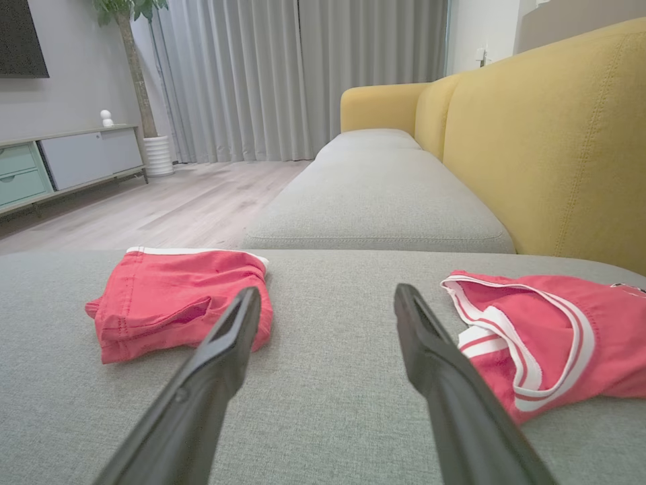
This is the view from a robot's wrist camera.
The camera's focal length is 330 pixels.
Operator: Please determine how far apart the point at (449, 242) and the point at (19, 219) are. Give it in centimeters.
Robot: 284.3 cm.
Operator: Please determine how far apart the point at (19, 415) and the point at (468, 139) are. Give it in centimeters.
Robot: 126.3 cm.
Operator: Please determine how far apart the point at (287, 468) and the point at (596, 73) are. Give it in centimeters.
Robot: 66.0 cm.
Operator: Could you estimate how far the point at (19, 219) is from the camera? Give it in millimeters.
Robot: 2237 mm.
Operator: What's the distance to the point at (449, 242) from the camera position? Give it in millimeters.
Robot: 618 mm.
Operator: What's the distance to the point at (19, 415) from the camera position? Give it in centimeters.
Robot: 22.7 cm.
